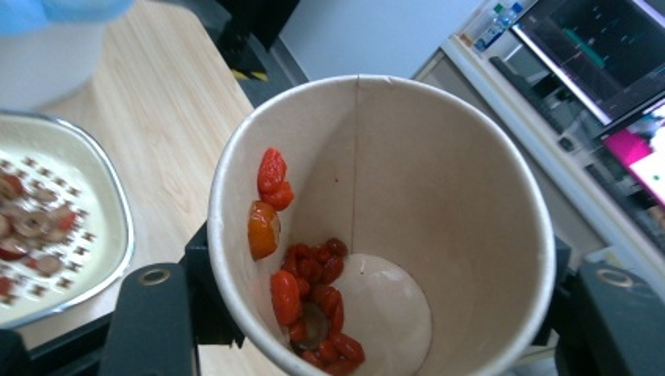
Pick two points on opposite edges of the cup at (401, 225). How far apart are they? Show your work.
Physical size ≈ 7.2 cm
Edges: (207, 225), (551, 225)
Size in the image = 551 − 207 = 344 px
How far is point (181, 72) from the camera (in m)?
0.527
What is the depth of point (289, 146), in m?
0.104
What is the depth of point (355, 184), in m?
0.137
